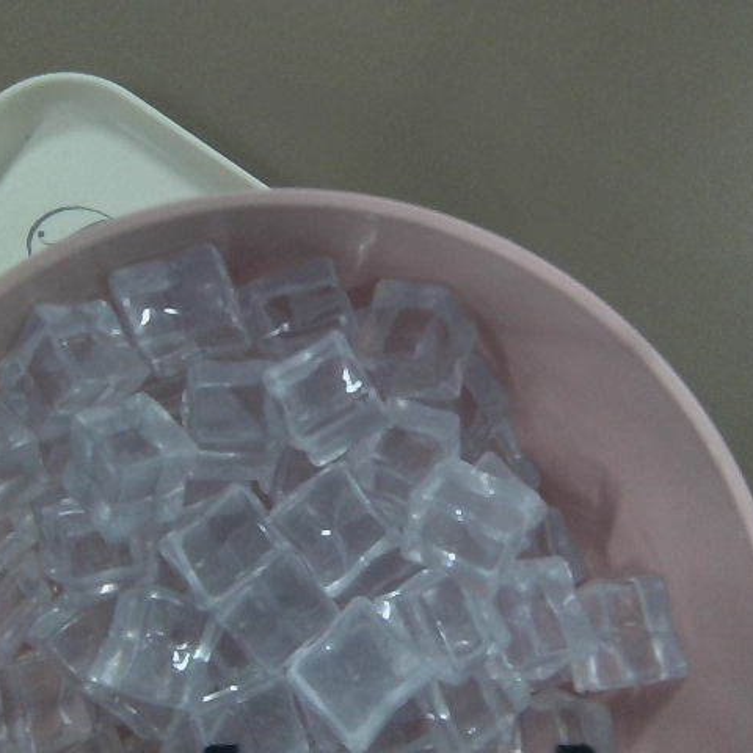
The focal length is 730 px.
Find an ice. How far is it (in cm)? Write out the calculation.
Location: (322, 391)
Opposite edges: (298, 354), (349, 444)
Apparent size = sqrt((349 - 298)^2 + (444 - 354)^2) = 103 px
Actual size: about 2.4 cm
Distance = focal length * actual size / apparent size = 730 * 2.4 / 103 = 17.0 cm
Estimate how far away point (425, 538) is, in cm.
16.9
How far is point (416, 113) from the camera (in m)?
0.247
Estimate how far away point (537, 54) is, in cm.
24.8
